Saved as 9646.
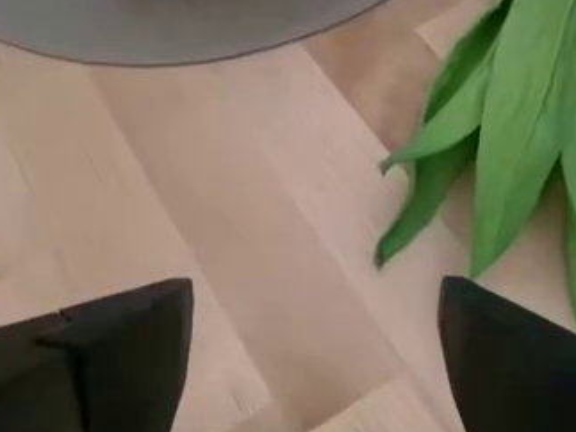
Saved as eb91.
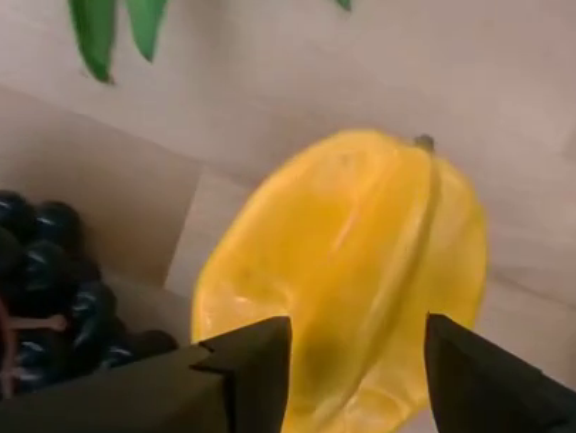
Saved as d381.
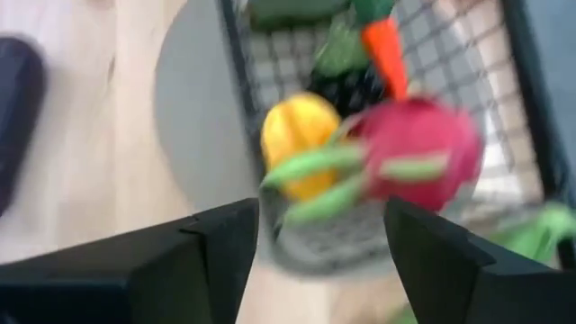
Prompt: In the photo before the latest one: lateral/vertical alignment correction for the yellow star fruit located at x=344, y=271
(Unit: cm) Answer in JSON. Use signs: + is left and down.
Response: {"left_cm": 0.3, "down_cm": -1.3}

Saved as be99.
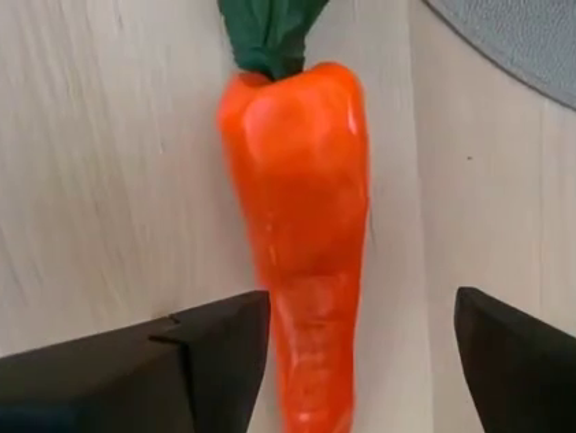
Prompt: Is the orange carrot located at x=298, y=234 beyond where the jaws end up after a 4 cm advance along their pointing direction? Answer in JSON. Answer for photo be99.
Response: {"result": false}

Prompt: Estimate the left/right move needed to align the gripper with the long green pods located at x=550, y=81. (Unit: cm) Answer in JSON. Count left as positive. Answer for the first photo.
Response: {"left_cm": -9.4}

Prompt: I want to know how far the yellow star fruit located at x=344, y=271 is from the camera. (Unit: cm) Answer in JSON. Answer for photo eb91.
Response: {"result_cm": 11.1}

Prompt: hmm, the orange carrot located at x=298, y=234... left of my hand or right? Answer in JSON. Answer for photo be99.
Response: {"result": "left"}

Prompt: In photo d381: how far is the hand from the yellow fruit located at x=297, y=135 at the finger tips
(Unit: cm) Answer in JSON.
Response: {"result_cm": 12.2}

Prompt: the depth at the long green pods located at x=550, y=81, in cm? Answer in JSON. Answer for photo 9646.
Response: {"result_cm": 21.0}

